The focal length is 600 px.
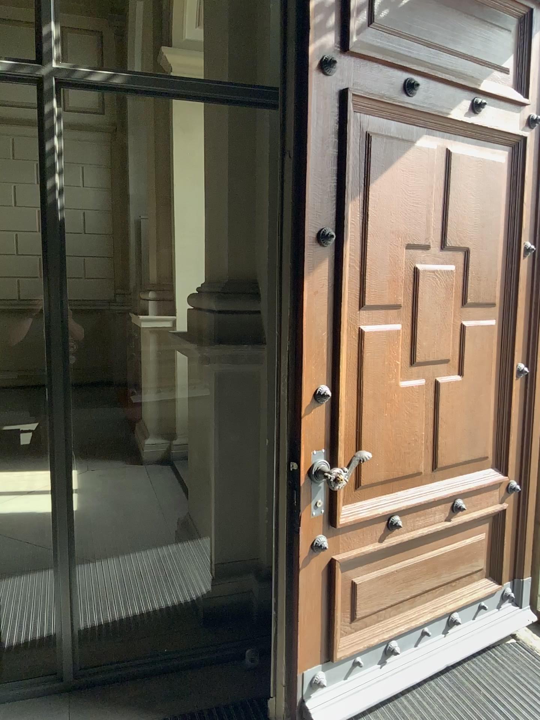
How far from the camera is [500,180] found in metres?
2.43

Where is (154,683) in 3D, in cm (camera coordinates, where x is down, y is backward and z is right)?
(132, -238, -45)

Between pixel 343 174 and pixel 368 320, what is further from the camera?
pixel 368 320

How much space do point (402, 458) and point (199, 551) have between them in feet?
4.57

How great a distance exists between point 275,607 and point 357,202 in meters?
1.42

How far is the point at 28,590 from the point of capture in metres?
3.11

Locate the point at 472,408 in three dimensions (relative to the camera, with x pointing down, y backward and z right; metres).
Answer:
(0.23, -2.49, 0.84)

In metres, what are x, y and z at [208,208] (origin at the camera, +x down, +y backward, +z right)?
(-0.77, -3.21, -0.33)

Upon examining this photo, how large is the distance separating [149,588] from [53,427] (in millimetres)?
1275

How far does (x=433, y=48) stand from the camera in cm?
214

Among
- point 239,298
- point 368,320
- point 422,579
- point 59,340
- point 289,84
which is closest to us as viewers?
point 289,84

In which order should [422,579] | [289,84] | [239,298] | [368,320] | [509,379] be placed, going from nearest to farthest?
[289,84] < [368,320] < [422,579] < [509,379] < [239,298]

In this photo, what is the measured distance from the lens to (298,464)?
200 centimetres

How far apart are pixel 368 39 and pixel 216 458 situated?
6.36 feet

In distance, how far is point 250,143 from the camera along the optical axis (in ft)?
8.93

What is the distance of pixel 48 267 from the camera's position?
7.27 feet

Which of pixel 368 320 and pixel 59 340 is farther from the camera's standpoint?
pixel 59 340

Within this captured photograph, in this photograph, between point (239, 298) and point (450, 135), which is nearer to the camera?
point (450, 135)

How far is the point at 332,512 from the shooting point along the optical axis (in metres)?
2.06

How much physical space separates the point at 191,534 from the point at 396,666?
1.46m

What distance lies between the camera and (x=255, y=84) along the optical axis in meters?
2.69

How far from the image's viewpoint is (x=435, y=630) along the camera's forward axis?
2.44 metres

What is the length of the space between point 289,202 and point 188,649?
74.6 inches
